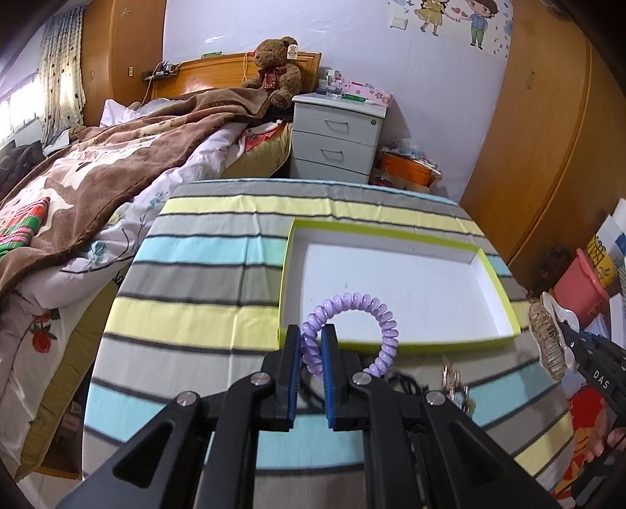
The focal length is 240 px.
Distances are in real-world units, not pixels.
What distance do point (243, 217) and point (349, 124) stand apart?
2.656ft

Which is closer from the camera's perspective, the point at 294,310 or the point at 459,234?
the point at 294,310

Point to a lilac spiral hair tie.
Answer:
[352,309]

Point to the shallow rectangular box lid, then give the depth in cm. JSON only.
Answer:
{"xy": [391, 231], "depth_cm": 28.8}

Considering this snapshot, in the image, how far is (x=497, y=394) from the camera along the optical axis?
17.7 centimetres

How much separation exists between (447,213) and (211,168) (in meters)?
0.601

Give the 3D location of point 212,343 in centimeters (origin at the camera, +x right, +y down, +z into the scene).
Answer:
(-8.7, 6.6, 19.7)

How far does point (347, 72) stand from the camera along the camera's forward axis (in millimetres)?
1028

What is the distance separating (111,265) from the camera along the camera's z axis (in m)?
0.358

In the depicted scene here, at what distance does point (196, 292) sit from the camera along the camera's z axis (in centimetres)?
23.1

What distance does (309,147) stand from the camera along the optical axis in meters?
0.997

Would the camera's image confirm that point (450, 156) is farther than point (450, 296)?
Yes

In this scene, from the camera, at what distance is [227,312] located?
22.1 centimetres

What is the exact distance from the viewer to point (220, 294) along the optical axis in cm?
23.3

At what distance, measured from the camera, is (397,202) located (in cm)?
40.7

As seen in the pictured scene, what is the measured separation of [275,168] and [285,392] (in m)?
1.055

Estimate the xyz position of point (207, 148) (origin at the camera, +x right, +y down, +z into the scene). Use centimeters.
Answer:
(-30.2, -36.0, 60.6)

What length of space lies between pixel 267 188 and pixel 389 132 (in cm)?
118.4

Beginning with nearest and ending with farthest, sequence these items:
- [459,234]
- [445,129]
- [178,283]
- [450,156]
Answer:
[178,283], [459,234], [445,129], [450,156]
